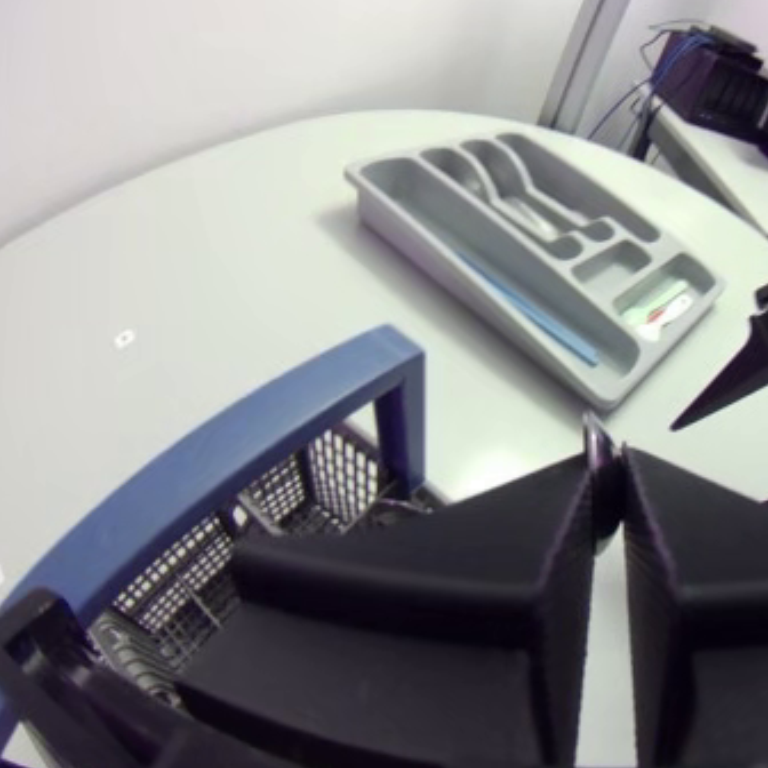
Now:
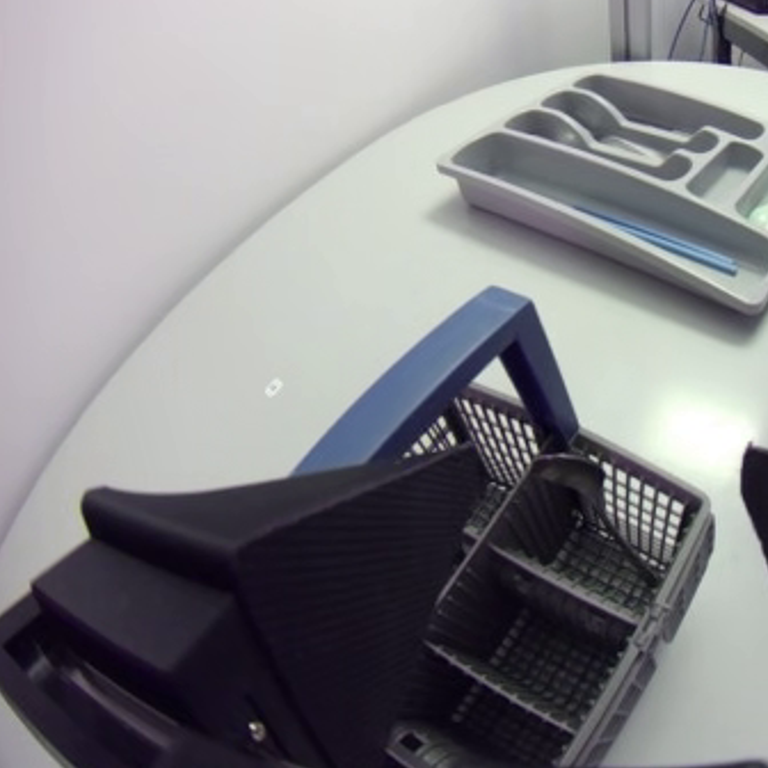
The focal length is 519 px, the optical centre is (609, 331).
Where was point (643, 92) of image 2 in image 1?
[557, 165]
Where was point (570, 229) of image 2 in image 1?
[449, 277]
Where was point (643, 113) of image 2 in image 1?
[551, 185]
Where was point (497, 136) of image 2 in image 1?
[408, 161]
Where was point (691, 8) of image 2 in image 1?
[628, 97]
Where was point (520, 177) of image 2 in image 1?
[417, 209]
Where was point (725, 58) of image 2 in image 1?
[641, 153]
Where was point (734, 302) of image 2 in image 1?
[588, 394]
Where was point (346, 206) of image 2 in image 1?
[244, 179]
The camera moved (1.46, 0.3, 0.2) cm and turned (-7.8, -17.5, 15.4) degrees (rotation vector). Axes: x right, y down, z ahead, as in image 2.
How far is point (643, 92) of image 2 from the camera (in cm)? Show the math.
In image 1: (557, 165)
Lens distortion: too large to triangulate
Depth by eye: about 62.2 cm
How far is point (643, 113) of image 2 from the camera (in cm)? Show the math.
In image 1: (551, 185)
Lens distortion: too large to triangulate
Depth by eye: about 64.0 cm
